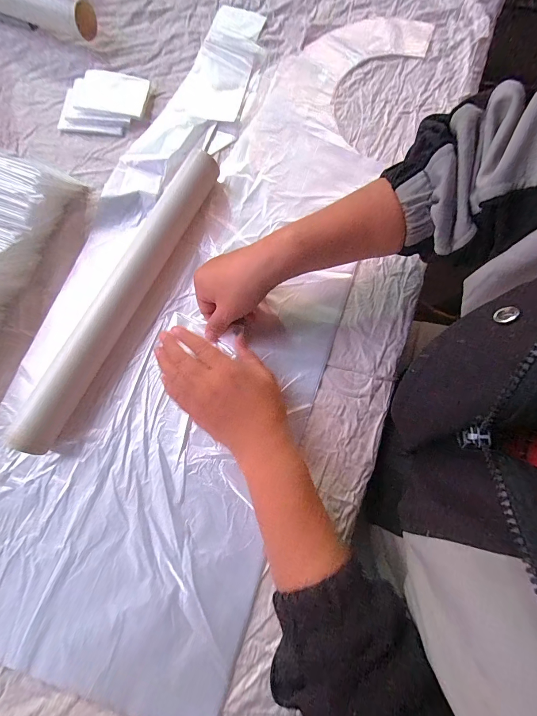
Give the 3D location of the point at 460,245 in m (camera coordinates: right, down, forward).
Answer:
(0.159, -0.093, 0.262)

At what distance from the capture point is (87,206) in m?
0.388

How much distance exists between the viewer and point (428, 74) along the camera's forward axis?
1.398 feet

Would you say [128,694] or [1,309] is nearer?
[128,694]

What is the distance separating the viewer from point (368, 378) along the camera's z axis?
34.3 cm

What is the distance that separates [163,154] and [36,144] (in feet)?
0.574

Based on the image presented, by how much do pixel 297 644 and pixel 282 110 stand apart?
0.551 m

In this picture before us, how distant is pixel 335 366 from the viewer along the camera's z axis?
0.346 m

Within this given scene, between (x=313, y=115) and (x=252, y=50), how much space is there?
4.97 inches

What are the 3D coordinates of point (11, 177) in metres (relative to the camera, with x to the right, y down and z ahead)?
(-0.271, -0.190, 0.335)

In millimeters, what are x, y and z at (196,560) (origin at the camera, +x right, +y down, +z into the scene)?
(-68, 191, 299)

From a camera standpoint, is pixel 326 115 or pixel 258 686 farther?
pixel 326 115

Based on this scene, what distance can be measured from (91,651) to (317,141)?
0.591m

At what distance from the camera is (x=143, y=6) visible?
0.459 meters

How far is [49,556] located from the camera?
0.978 feet

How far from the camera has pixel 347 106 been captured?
16.39 inches

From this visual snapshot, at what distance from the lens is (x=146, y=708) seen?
0.901 ft

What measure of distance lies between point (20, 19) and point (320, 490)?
2.373 ft

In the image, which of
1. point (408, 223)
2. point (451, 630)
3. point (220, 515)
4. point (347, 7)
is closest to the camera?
point (451, 630)

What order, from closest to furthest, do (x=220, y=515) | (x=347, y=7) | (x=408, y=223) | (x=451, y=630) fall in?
(x=451, y=630) → (x=408, y=223) → (x=220, y=515) → (x=347, y=7)

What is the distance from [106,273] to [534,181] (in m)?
0.396

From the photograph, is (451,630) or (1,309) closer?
(451,630)

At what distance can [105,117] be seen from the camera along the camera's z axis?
1.318 feet
